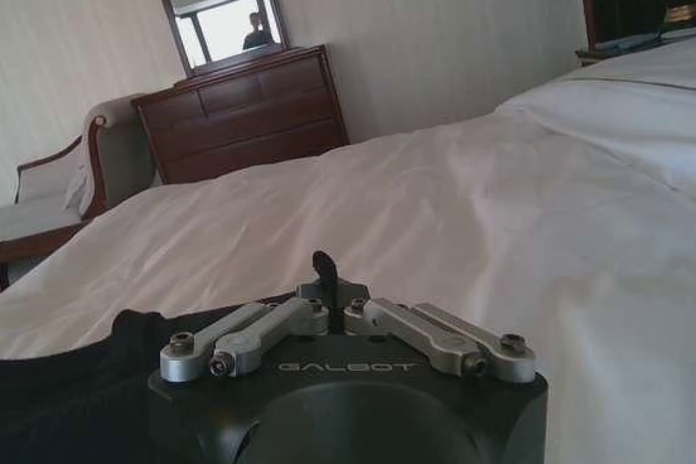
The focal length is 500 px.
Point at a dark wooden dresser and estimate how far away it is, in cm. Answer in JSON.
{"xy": [265, 111], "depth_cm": 282.1}
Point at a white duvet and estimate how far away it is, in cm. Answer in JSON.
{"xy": [551, 218], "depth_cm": 58.6}
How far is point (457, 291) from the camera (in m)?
0.513
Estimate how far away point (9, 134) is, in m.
3.497
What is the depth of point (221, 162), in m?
2.926
